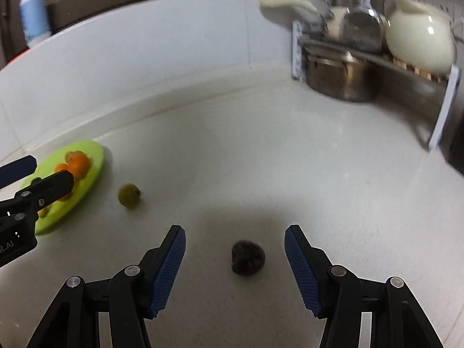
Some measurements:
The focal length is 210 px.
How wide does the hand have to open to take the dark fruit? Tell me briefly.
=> Measured across, the dark fruit comes to 0.027 m.
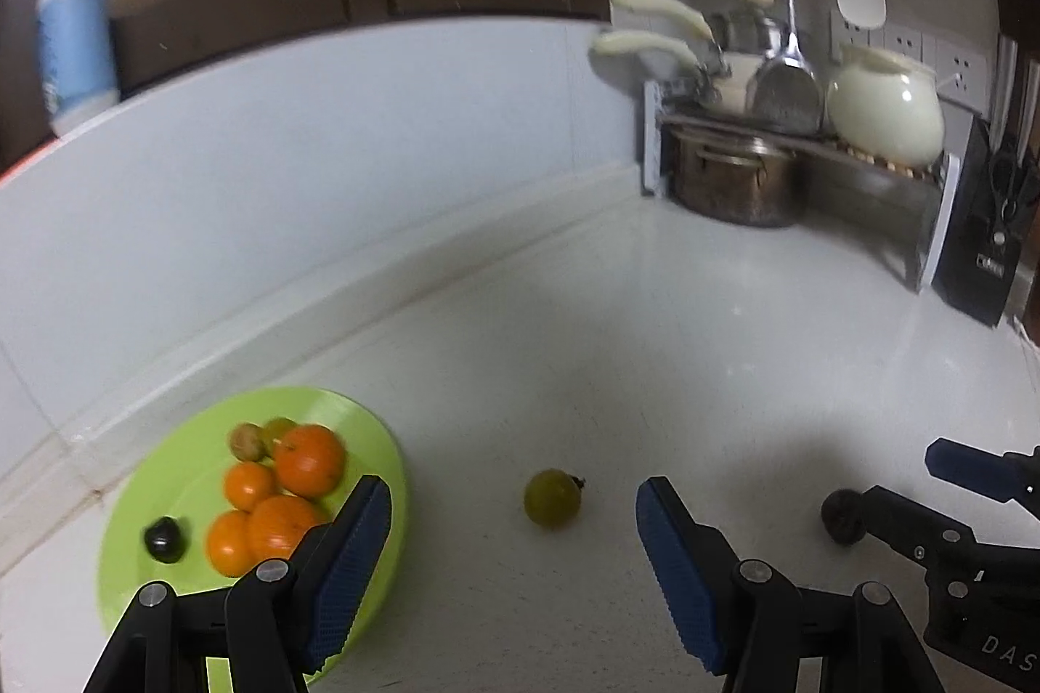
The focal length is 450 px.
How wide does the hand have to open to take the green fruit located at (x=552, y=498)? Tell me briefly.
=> Measured across, the green fruit located at (x=552, y=498) comes to 0.028 m.
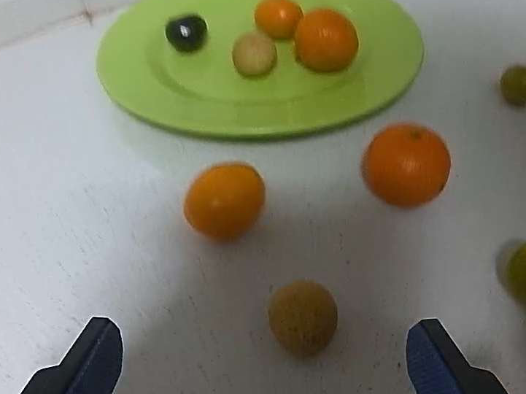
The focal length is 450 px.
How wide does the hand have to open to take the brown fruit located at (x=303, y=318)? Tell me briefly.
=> Measured across, the brown fruit located at (x=303, y=318) comes to 0.026 m.
